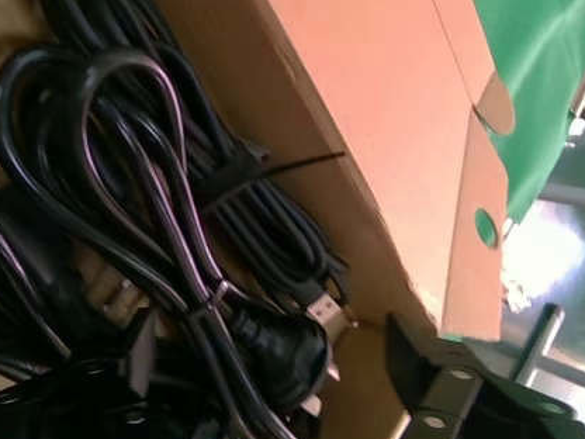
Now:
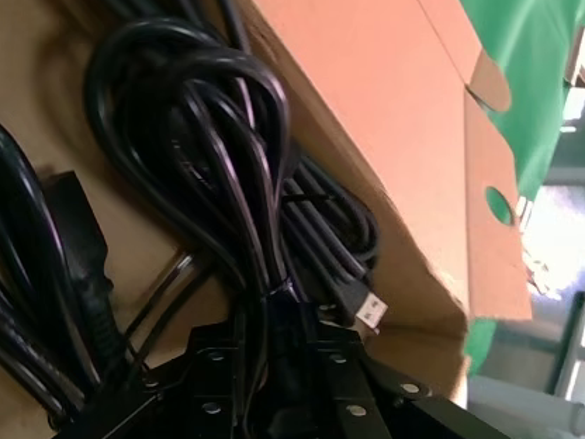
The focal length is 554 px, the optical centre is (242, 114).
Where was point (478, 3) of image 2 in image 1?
[498, 27]
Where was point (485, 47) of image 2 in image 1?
[498, 69]
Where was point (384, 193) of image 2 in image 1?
[379, 212]
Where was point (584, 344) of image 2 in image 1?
[545, 353]
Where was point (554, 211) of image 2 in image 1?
[539, 222]
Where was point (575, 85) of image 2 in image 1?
[579, 116]
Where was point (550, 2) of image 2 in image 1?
[569, 33]
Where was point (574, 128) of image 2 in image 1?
[574, 145]
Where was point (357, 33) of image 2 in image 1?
[377, 54]
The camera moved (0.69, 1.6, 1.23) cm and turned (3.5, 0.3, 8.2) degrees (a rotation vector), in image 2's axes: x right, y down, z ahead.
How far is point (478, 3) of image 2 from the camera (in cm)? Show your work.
Same point in image 1: (498, 27)
Lens distortion: small
Without the rotation = (498, 27) rotated by (-3.5, -0.3, -8.2) degrees = (480, 27)
Disparity in y = 27 − 3 = 24 px
Pixels from centre = 27 − 114 = -87 px
Depth = (focal length × move down − pixels from centre × move ahead) ÷ disparity = (554 × 1.6 − (-87) × 1.23) ÷ 24 = (886.4 − (-107.01)) ÷ 24 = 993.41 ÷ 24 = 41.4 cm
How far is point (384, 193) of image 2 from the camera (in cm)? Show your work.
Same point in image 1: (379, 212)
Lens distortion: small
Without the rotation = (379, 212) rotated by (-3.5, -0.3, -8.2) degrees = (393, 226)
Disparity in y = 226 − 193 = 33 px
Pixels from centre = 226 − 114 = 112 px
Depth = (focal length × move down − pixels from centre × move ahead) ÷ disparity = (554 × 1.6 − 112 × 1.23) ÷ 33 = (886.4 − 137.76) ÷ 33 = 748.64 ÷ 33 = 22.7 cm
